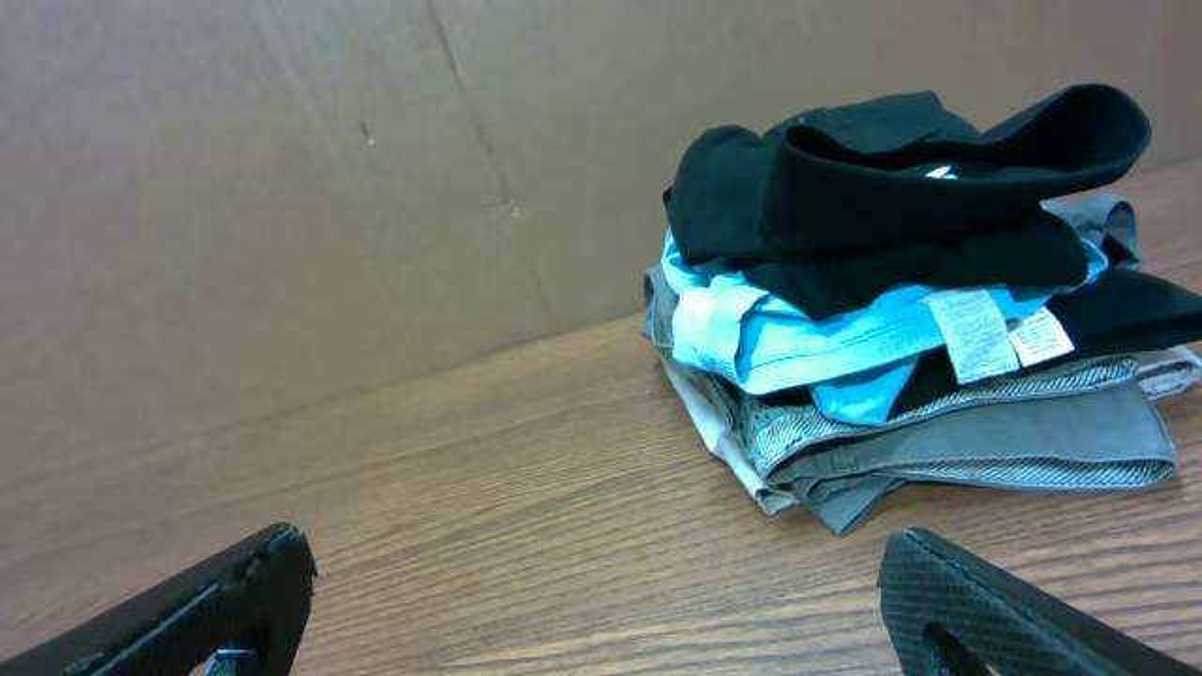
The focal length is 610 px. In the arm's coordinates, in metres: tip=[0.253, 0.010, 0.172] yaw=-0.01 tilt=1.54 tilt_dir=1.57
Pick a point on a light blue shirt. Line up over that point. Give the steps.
Light blue shirt: at (825, 338)
Going straight down, the gripper lands: below the image
Gap right in the image ≈ 0.088 m
Gap up in the image ≈ 0.201 m
Image right, in the arm's axes = (cos(yaw), sin(yaw)) = (cos(-0.01), sin(-0.01)) = (1.000, -0.010)
Image up, in the arm's axes = (-sin(yaw), cos(yaw)) = (0.010, 1.000)
Move = gap right × image right + gap up × image up = 0.088 × (1.000, -0.010) + 0.201 × (0.010, 1.000) = (0.090, 0.200) m
Target = tip + move = (0.253, 0.010) + (0.090, 0.200) = (0.343, 0.210) m
Distance to move = √(0.090² + 0.200²) = 0.219 m
Already lined up (within 0.02 m)? 0.219 ≥ 0.02, so no
